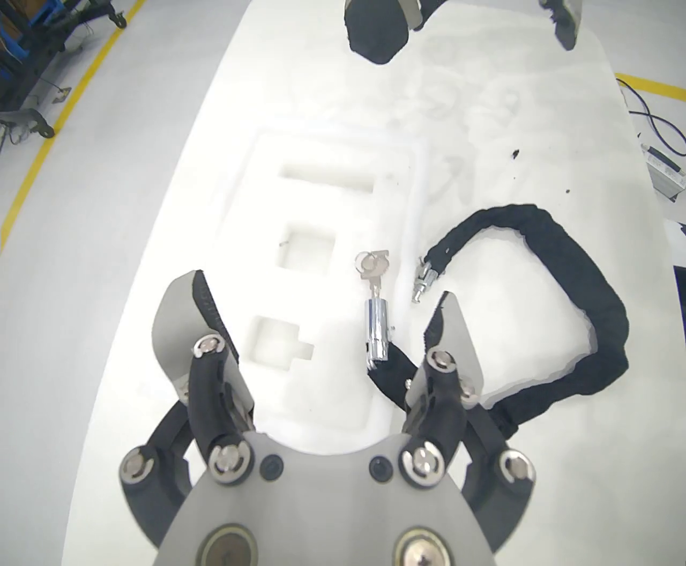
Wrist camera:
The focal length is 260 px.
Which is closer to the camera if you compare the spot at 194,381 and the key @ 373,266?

The spot at 194,381

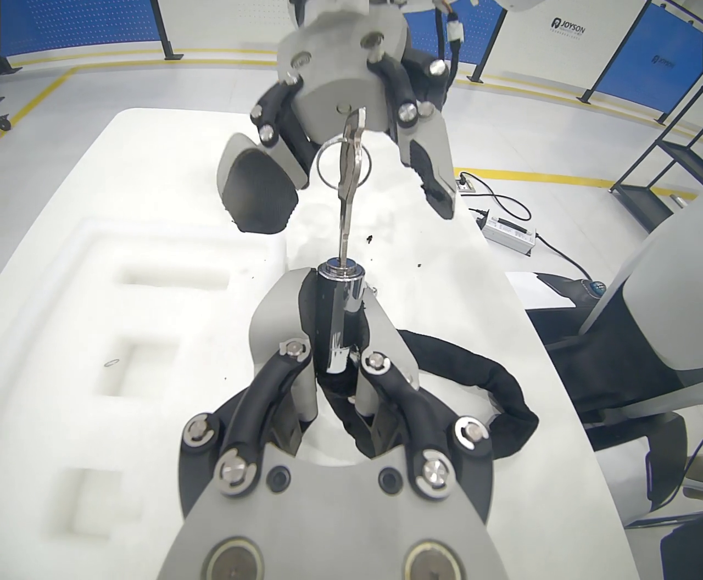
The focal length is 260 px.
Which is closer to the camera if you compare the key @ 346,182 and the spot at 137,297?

The key @ 346,182

